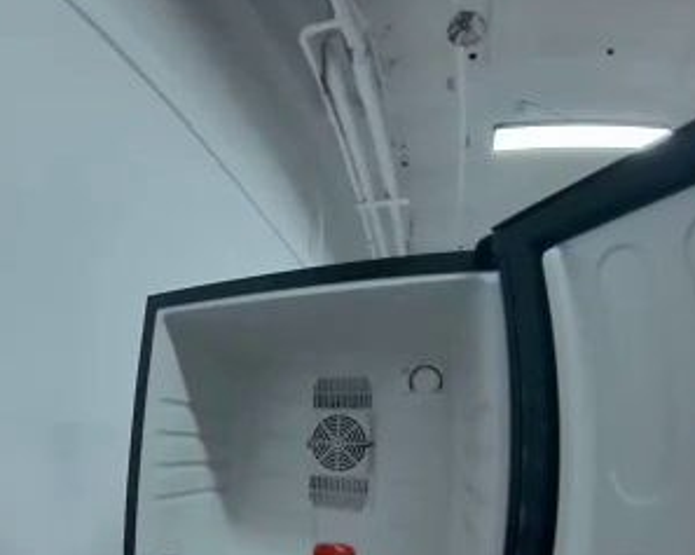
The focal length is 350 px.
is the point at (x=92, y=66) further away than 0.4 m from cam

yes

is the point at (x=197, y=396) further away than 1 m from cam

no

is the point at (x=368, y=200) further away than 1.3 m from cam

yes

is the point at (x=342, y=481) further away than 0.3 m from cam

yes

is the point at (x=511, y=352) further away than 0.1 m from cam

yes

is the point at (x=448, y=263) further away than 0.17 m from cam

yes

